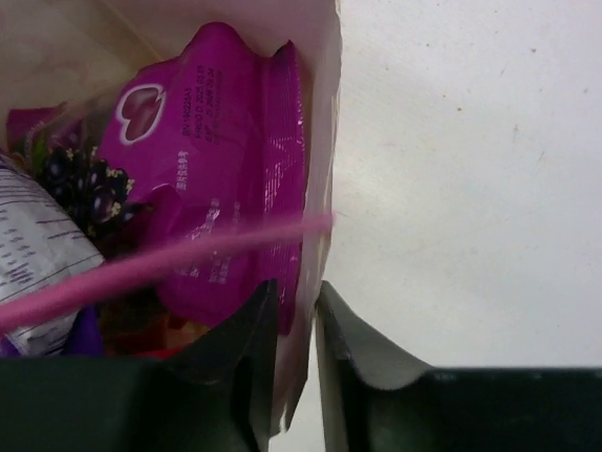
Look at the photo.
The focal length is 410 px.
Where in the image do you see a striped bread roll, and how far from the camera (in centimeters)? not visible
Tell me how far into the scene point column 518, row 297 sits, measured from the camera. 44.9 cm
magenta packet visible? yes
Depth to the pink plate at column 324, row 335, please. can't see any pink plate
